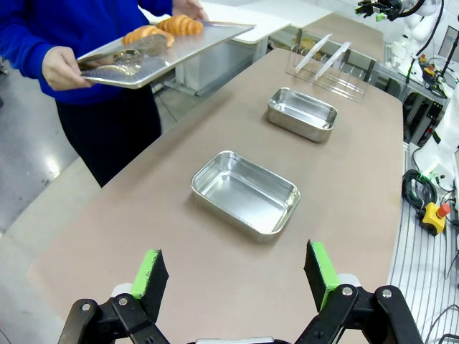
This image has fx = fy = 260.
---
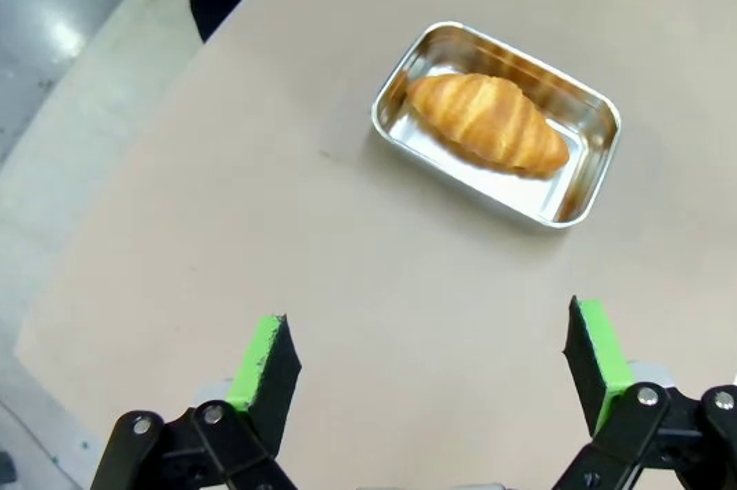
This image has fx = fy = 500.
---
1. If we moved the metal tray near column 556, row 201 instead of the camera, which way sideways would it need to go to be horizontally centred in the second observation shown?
left
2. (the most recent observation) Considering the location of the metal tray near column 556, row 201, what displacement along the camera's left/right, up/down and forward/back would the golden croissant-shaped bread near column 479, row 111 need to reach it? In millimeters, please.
68 millimeters right / 74 millimeters down / 17 millimeters forward
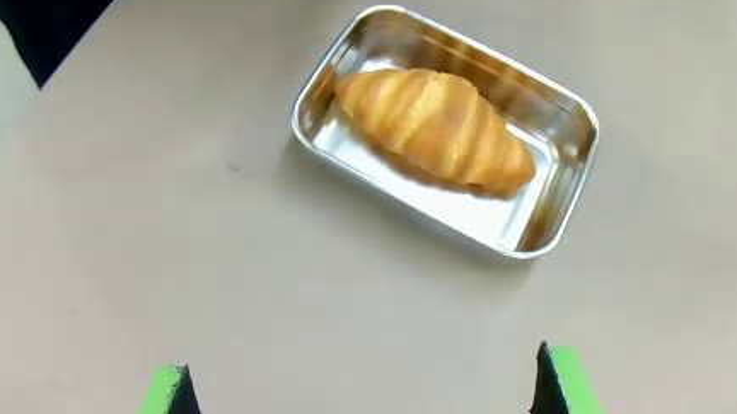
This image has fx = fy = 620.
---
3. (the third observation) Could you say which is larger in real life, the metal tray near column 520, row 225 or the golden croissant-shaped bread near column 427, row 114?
the metal tray
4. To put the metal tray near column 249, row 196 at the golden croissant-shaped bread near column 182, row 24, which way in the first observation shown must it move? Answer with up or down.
up
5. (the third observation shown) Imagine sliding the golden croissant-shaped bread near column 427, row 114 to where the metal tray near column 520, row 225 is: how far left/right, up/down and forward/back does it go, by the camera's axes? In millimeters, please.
68 millimeters right / 74 millimeters down / 17 millimeters forward
